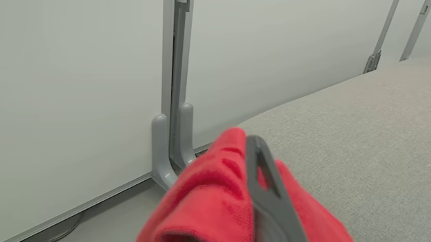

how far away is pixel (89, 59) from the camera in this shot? Depth: 0.614 meters.
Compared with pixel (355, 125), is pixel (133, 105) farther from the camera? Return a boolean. True
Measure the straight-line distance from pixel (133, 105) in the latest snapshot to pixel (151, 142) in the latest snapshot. 0.124 meters or so.
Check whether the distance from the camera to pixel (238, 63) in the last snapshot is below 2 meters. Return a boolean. True
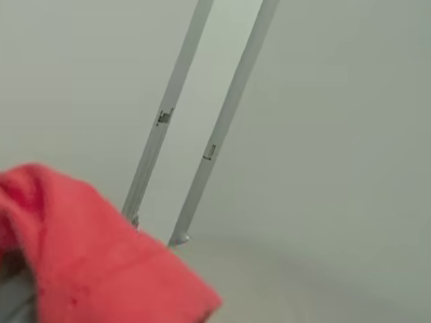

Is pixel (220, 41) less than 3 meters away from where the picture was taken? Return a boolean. True
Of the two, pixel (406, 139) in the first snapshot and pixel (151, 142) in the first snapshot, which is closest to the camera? Pixel (406, 139) in the first snapshot, I think.
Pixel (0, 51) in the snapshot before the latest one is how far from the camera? 0.516 meters, roughly.
